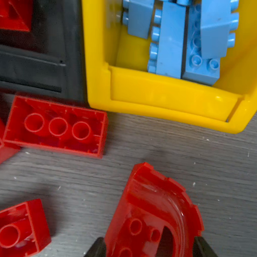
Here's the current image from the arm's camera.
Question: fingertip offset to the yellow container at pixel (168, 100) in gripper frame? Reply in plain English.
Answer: About 1.4 centimetres to the right, 6.2 centimetres up and 5.8 centimetres forward.

